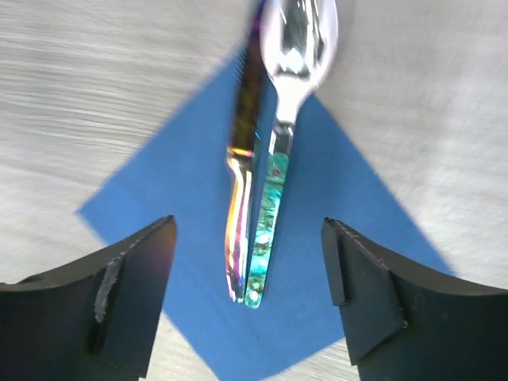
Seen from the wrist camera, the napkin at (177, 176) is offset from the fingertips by 54 millimetres to the left.
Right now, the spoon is 123 millimetres from the gripper tips.
